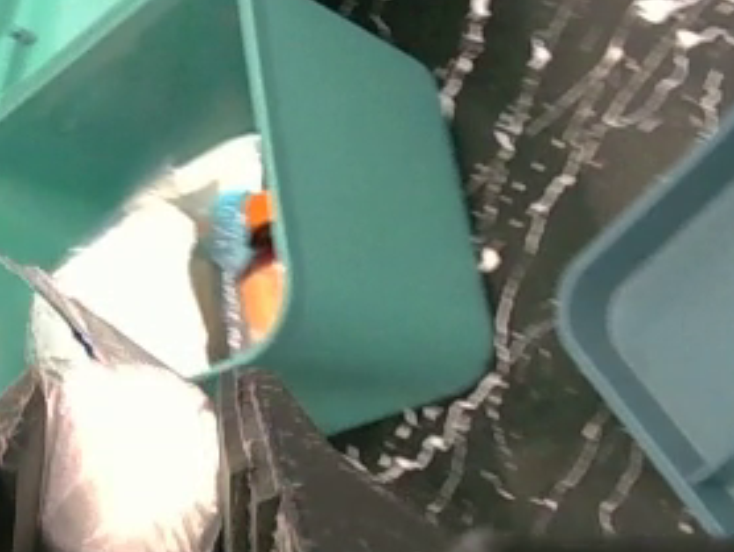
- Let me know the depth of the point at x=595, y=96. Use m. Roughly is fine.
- It's about 0.40 meters away.
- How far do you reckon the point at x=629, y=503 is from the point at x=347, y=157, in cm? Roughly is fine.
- I get 15 centimeters.
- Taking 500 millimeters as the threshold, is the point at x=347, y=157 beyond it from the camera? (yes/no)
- no
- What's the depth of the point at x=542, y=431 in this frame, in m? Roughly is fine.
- Looks like 0.39 meters.
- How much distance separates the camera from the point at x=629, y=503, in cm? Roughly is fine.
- I'd say 36 centimeters.
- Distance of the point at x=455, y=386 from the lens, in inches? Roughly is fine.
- About 16 inches from the camera.
